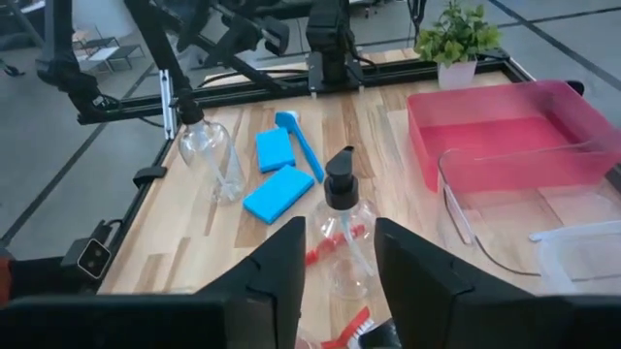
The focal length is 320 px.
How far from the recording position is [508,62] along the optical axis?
0.63 m

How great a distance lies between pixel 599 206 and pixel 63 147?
2.87 meters

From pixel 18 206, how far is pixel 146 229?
205.3cm

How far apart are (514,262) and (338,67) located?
1.538ft

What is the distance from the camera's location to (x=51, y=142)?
2347 mm

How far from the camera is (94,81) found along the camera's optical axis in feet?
2.29

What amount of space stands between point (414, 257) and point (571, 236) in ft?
0.72

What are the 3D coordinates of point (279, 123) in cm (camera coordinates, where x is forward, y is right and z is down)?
(59.6, -6.0, -10.4)

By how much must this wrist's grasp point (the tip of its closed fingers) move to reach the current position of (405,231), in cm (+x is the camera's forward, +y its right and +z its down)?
(-1.6, 1.7, -0.3)

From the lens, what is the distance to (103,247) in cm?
43.6

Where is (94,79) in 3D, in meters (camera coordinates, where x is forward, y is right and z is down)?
(0.701, -0.488, -0.224)

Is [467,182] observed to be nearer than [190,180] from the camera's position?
Yes

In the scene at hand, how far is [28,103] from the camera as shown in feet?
9.41

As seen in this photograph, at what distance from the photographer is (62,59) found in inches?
24.41

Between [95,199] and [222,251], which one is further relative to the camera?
[95,199]

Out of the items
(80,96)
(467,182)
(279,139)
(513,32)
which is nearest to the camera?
(467,182)

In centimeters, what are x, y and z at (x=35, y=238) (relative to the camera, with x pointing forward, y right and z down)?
(166.2, -146.9, 31.9)

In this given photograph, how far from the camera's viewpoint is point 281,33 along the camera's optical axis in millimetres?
422

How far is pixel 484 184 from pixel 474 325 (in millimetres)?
418

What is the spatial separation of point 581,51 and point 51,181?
146.94 inches

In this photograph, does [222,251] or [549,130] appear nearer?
[222,251]

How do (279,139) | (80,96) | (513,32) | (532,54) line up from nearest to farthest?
(279,139)
(80,96)
(532,54)
(513,32)

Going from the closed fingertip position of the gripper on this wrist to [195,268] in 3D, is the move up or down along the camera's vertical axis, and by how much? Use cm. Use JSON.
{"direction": "down", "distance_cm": 10.0}

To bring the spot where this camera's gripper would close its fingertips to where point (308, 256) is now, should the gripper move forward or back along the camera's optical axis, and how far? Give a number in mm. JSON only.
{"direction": "forward", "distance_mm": 291}

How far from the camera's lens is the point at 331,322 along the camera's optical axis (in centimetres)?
34.5

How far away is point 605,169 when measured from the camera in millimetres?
400

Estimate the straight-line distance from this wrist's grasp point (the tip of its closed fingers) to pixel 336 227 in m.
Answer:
0.17
